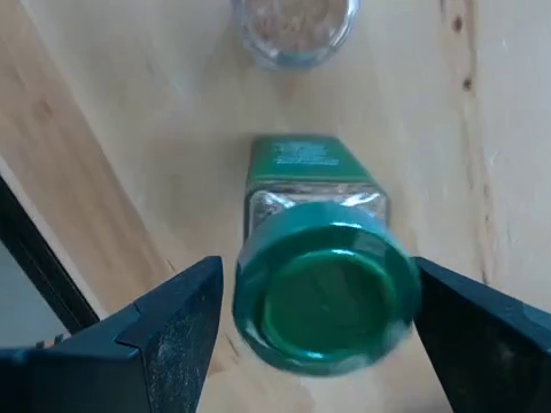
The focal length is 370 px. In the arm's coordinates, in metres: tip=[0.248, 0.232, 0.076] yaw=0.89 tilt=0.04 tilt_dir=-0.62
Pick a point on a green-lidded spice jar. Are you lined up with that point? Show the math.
Green-lidded spice jar: pixel (326, 298)
Going straight down, the gripper lands at: (317, 271)
Offset right in the picture ≈ 0.000 m
Offset up in the picture ≈ 0.006 m, ignoring height (the point only appears below the landing spot because of the viewpoint)
Picture right, in the arm's axes = (cos(yaw), sin(yaw)) = (cos(0.89), sin(0.89)) = (0.629, 0.777)
Picture up, in the arm's axes = (-sin(yaw), cos(yaw)) = (-0.777, 0.629)
Move = offset right * picture right + offset up * picture up = 0.000 * (0.629, 0.777) + 0.006 * (-0.777, 0.629) = (-0.005, 0.004) m
Goal = tip + move = (0.248, 0.232) + (-0.005, 0.004) = (0.243, 0.236) m
Length of the move = sqrt((-0.005)^2 + 0.004^2) = 0.006 m
Lined up (within 0.02 m)? 0.006 < 0.02, so yes
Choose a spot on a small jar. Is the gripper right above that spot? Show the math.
Small jar: pixel (295, 30)
Going straight down, the gripper lands at: (317, 271)
Offset right in the picture ≈ -0.006 m
Offset up in the picture ≈ 0.065 m
Picture right, in the arm's axes = (cos(yaw), sin(yaw)) = (cos(0.89), sin(0.89)) = (0.629, 0.777)
Picture up, in the arm's axes = (-sin(yaw), cos(yaw)) = (-0.777, 0.629)
Move = offset right * picture right + offset up * picture up = -0.006 * (0.629, 0.777) + 0.065 * (-0.777, 0.629) = (-0.054, 0.036) m
Goal = tip + move = (0.248, 0.232) + (-0.054, 0.036) = (0.194, 0.268) m
Length of the move = sqrt((-0.054)^2 + 0.036^2) = 0.065 m
Lined up (within 0.02 m)? 0.065 >= 0.02, so no
